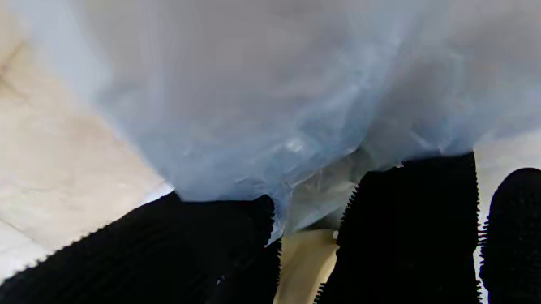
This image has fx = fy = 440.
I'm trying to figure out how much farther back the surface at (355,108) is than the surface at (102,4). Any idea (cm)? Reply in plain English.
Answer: Roughly 2.1 cm farther from the camera.
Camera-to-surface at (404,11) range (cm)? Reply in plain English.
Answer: Maybe 7.7 cm.
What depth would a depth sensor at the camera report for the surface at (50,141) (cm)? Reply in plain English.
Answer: It's roughly 12.2 cm from the lens.
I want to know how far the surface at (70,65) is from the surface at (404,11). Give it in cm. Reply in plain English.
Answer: Straight line: 6.4 cm.
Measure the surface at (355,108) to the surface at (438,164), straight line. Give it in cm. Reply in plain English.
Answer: Roughly 2.7 cm in a straight line.
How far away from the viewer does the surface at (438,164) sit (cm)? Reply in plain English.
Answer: About 10.5 cm.
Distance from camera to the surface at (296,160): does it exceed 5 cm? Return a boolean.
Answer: True
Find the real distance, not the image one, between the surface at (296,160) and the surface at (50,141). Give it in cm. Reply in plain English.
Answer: About 6.5 cm.
